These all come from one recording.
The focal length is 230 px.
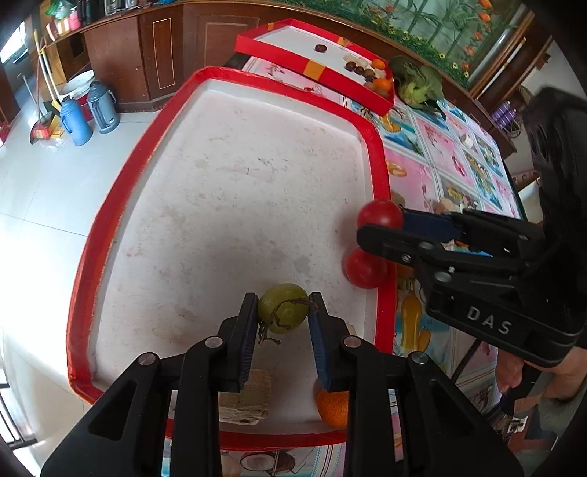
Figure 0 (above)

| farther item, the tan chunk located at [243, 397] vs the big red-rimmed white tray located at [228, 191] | The big red-rimmed white tray |
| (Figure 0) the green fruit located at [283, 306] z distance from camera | 11 centimetres |
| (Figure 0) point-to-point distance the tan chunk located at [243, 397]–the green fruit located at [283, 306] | 5 centimetres |
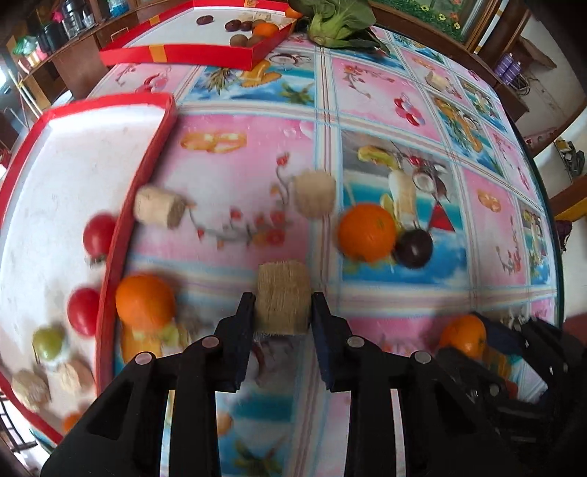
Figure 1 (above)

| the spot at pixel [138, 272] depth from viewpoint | 12 centimetres |
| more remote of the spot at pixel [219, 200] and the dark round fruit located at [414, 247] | The spot at pixel [219, 200] |
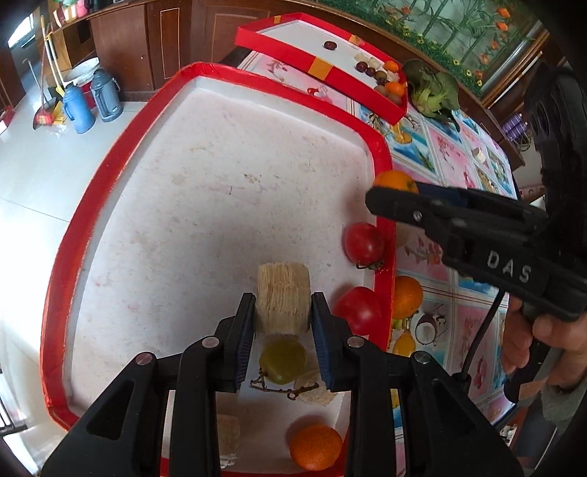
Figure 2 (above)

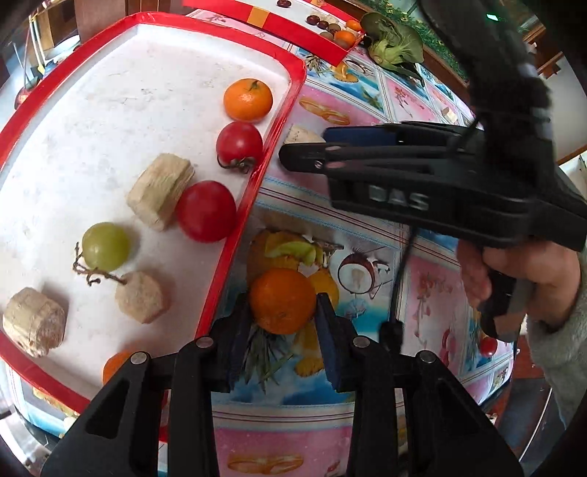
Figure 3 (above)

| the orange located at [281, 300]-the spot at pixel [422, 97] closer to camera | The orange located at [281, 300] |
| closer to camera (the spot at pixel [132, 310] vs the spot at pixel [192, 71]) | The spot at pixel [132, 310] |
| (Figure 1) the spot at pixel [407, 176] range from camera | 16 centimetres |
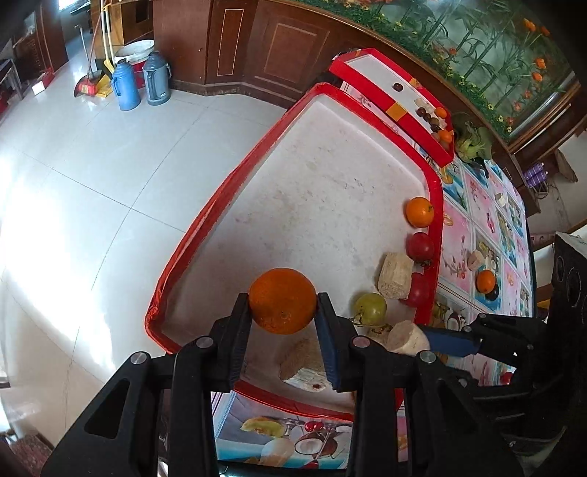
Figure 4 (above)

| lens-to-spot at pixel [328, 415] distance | 11 centimetres |
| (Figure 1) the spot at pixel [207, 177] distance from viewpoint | 15 centimetres |
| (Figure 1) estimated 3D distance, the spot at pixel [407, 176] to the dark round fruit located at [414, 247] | 7 centimetres |
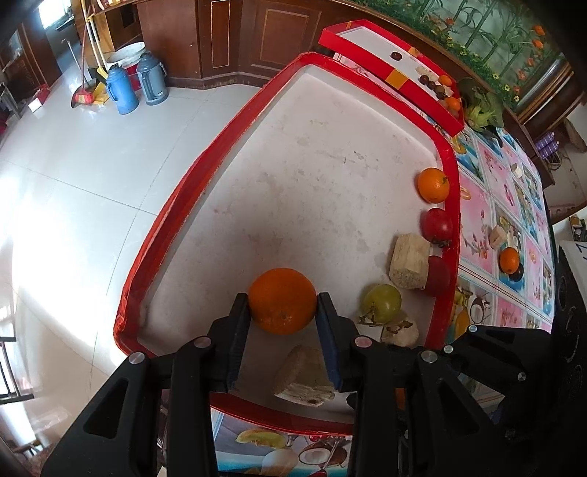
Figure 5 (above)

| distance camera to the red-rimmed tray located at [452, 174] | 19 centimetres |
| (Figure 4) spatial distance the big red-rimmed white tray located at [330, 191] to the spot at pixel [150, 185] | 101 centimetres |
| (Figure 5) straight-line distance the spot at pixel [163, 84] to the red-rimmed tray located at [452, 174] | 154 centimetres |
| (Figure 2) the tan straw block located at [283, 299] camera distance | 10 centimetres |
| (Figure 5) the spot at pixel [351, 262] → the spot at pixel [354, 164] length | 8 centimetres |
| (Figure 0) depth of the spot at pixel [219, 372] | 6 centimetres |
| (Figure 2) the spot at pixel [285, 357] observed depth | 11 centimetres |
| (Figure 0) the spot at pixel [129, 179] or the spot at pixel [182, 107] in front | The spot at pixel [129, 179] |
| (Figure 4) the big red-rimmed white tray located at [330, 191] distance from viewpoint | 20 centimetres |
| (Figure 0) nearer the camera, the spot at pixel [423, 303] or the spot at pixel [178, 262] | The spot at pixel [178, 262] |
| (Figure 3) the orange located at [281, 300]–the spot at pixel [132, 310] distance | 7 centimetres |
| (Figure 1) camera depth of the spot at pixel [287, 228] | 14 centimetres |
